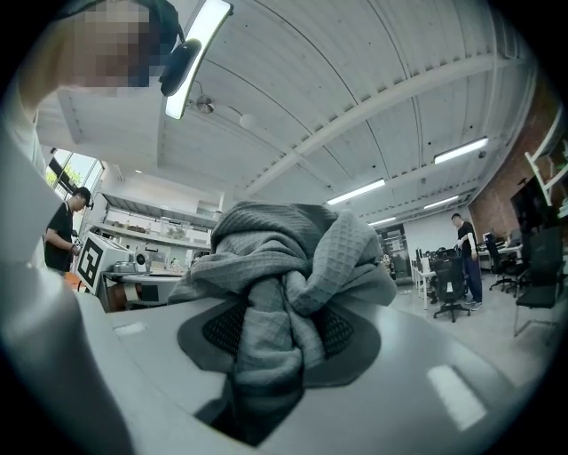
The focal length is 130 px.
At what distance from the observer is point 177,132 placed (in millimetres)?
1435

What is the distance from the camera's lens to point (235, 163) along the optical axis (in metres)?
2.24

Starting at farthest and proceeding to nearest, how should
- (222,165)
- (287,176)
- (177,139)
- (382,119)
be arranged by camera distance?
(287,176) > (222,165) > (177,139) > (382,119)

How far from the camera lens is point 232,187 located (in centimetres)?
279.8

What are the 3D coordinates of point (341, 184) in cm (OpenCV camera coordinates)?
(132.4, -91.8, 283.8)

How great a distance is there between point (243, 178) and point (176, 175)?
134.8cm

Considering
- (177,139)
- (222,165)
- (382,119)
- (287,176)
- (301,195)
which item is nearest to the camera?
(382,119)

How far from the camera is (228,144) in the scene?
181.2 cm

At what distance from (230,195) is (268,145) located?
54.03 inches

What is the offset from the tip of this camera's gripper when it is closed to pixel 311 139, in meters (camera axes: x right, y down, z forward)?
(0.403, -1.262, 1.577)

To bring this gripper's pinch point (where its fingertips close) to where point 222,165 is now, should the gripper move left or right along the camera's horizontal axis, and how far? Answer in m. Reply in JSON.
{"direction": "left", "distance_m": 1.118}

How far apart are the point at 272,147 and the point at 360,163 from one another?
163.5 centimetres

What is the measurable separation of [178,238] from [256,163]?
1.75 meters

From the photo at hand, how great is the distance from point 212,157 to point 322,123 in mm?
1842

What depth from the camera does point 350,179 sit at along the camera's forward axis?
2652mm

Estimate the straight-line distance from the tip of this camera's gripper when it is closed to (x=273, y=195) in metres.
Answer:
3.31

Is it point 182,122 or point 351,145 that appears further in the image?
point 351,145

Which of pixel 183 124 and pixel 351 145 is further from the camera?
pixel 351 145

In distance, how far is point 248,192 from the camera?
294.8 cm

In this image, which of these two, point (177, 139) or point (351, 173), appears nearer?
point (177, 139)

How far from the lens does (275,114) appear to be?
140.2 cm

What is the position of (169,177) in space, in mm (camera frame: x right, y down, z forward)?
(-2137, -898, 2014)

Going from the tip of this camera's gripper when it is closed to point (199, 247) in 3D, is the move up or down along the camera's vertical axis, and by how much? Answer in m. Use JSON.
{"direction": "down", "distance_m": 0.285}

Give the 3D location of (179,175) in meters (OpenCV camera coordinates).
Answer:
(-1.995, -0.953, 2.131)

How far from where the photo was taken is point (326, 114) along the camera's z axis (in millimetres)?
1369

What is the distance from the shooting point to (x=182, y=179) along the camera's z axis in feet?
7.08

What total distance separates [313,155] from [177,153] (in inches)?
93.18
